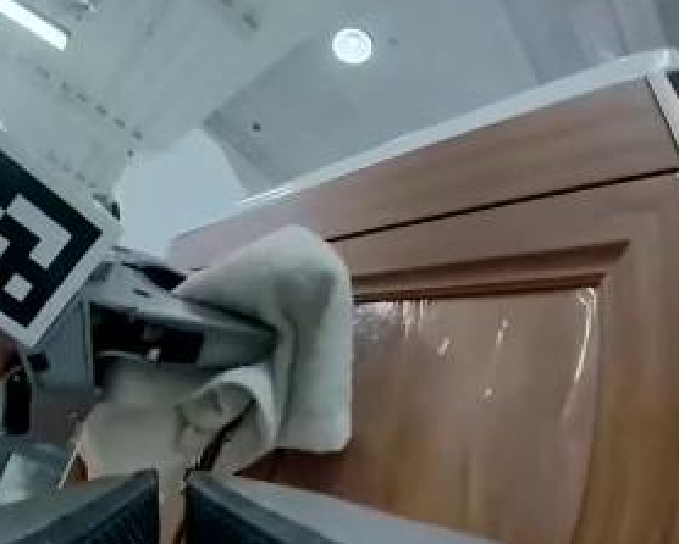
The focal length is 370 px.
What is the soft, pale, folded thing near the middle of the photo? A cloth or towel
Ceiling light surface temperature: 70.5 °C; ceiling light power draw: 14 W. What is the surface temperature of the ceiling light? The ceiling light's surface temperature is 70.5 °C.
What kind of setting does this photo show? Indoors, beside a wooden cabinet
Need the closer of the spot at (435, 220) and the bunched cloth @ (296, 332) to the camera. The bunched cloth @ (296, 332)
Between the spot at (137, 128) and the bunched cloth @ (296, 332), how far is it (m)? 4.67 m
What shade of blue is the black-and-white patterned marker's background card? The marker isn't blue; it is black and white.
